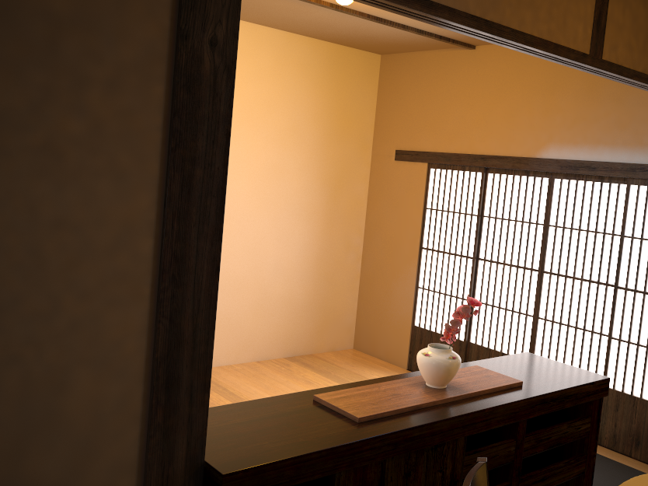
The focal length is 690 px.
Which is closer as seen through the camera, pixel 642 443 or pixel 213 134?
pixel 213 134

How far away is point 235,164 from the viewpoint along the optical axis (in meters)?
6.10

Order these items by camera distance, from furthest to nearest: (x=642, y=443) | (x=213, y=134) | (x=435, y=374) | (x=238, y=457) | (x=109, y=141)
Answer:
1. (x=642, y=443)
2. (x=435, y=374)
3. (x=238, y=457)
4. (x=213, y=134)
5. (x=109, y=141)

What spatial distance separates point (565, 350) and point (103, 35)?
4616 mm

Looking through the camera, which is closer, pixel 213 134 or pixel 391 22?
pixel 213 134

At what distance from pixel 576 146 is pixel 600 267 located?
0.94 metres

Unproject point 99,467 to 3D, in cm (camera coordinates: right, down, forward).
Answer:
(-60, 60, 189)

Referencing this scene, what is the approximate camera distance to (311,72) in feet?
21.2

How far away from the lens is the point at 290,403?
2.63m

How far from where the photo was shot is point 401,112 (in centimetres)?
674

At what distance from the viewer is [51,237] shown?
1725 mm

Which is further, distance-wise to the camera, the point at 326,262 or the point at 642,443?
the point at 326,262

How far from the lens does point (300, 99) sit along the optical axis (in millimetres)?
6419

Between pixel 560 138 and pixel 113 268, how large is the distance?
4366mm

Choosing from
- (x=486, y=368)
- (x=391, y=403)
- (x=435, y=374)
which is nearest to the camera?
(x=391, y=403)

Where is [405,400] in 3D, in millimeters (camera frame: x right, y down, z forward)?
(319, 618, 2711)

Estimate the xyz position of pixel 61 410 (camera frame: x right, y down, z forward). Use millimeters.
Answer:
(-671, 429, 1807)

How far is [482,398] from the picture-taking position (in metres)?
2.88

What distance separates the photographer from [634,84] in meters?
3.49

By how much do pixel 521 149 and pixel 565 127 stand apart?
426mm

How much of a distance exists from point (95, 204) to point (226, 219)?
4346 millimetres

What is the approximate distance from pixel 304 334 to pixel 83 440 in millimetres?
5035

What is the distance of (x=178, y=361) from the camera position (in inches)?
77.9
